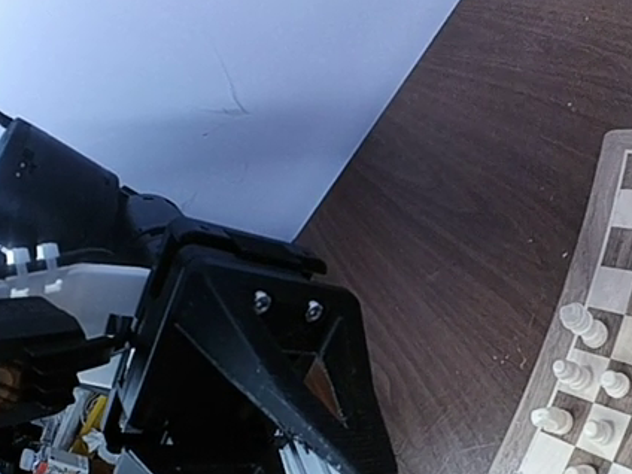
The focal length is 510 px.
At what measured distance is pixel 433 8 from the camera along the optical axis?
694mm

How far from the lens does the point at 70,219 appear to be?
0.656ft

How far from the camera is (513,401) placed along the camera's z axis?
358 millimetres

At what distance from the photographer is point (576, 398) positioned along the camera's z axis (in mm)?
298

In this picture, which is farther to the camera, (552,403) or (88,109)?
(88,109)

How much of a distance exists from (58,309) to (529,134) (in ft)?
1.45

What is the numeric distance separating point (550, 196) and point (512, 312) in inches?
4.21

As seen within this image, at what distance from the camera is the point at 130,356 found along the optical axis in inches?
6.72

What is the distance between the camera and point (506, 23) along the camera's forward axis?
0.54m

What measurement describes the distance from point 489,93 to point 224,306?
0.48 m

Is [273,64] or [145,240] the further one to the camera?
[273,64]

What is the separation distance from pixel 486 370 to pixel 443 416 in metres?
0.06

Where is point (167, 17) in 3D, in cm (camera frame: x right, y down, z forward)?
(-18.4, -28.1, 58.2)

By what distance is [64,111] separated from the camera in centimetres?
58.5

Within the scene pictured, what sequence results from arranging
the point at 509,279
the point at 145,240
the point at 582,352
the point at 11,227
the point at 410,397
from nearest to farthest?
the point at 11,227 → the point at 145,240 → the point at 582,352 → the point at 509,279 → the point at 410,397

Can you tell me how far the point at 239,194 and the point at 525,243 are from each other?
0.43 meters

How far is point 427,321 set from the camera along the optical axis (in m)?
0.47

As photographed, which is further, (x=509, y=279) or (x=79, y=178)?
(x=509, y=279)

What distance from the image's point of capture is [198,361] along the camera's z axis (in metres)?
0.16

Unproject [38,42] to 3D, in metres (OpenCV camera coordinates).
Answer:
(-0.342, -0.247, 0.533)

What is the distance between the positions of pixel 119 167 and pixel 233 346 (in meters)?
0.58

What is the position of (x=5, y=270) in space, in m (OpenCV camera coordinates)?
(-0.094, 0.010, 0.134)

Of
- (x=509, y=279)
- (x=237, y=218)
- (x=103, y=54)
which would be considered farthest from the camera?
(x=237, y=218)
